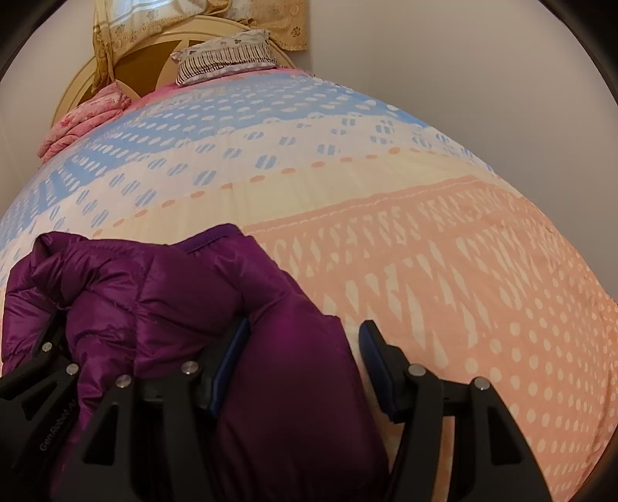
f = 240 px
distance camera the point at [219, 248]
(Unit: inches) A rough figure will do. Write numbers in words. Five inches.
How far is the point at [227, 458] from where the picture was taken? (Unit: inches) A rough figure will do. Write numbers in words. Two inches.
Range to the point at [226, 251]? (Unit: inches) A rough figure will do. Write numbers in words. Five inches.
